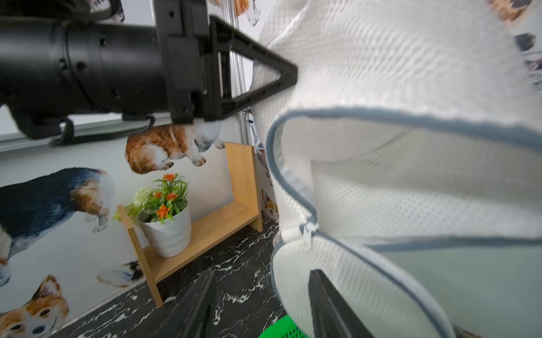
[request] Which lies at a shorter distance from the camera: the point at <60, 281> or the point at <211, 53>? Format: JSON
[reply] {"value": "point at <211, 53>"}
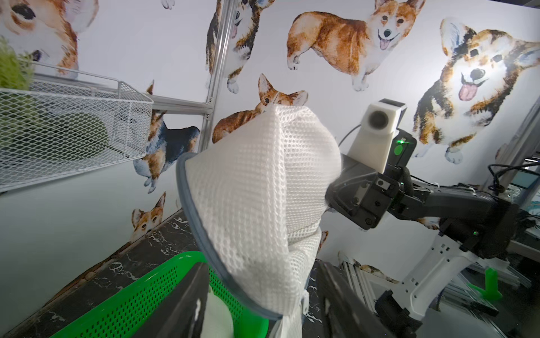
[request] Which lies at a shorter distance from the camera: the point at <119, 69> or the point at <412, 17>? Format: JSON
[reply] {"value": "point at <119, 69>"}
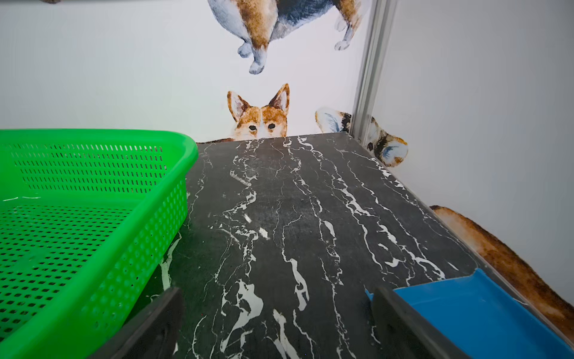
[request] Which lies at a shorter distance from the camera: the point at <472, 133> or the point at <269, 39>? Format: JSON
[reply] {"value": "point at <472, 133>"}
